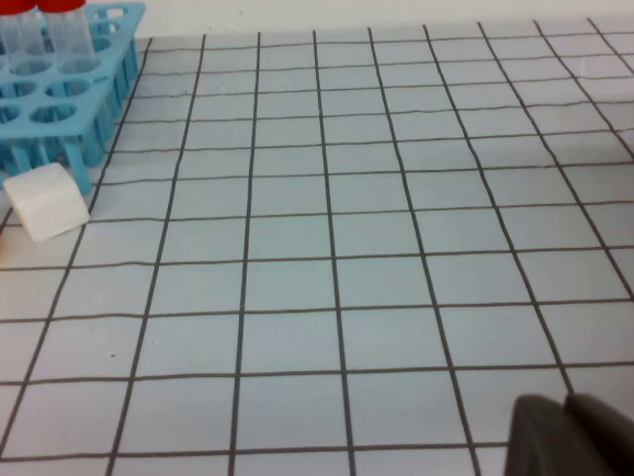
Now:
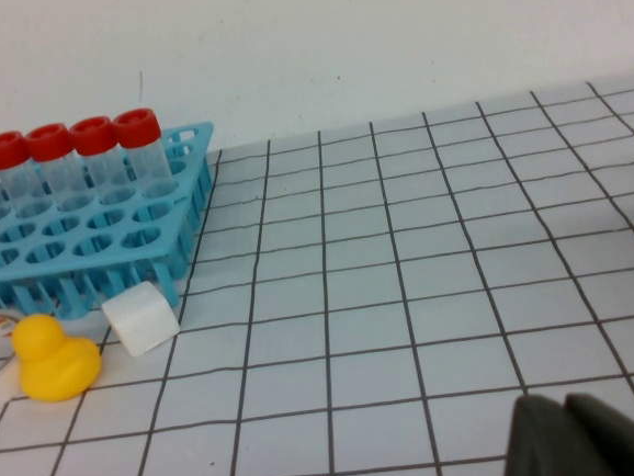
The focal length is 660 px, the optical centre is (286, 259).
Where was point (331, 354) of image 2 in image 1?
[249, 259]
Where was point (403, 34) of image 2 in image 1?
out of view
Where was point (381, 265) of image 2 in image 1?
[309, 176]
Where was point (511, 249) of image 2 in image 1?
[440, 174]
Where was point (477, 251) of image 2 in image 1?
[407, 173]
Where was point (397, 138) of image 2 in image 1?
[340, 51]
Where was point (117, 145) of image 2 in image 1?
[35, 7]
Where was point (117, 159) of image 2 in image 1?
[35, 28]
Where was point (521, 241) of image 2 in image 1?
[450, 168]
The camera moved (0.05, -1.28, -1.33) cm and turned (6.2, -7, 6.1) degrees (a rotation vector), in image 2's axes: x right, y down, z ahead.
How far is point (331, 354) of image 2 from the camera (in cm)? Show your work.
Same point in image 1: (249, 259)
Lens distortion: small
Corrected for the turn = (249, 259) rotated by (-6.2, 7, -6.1) degrees = (334, 330)
Disparity in y = 330 - 354 = -24 px
Pixels from centre = 330 - 259 = 71 px
Depth = (focal length × move down - pixels from centre × move ahead) / disparity = (660 × (-1.28) - 71 × (-1.33)) / (-24) = (-844.8 - (-94.43)) / (-24) = -750.37 / (-24) = 31.3 cm
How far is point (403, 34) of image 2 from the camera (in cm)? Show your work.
Same point in image 1: out of view, so can't triangulate
Depth by eye ≈ 48.2 cm
